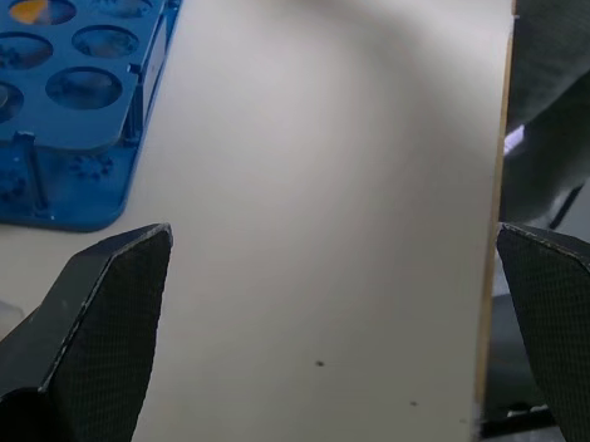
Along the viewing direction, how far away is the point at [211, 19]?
12.8 inches
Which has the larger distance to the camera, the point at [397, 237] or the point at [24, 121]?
the point at [397, 237]
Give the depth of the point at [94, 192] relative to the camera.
8.1 inches
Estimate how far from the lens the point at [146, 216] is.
8.3 inches
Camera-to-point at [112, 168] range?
8.5 inches
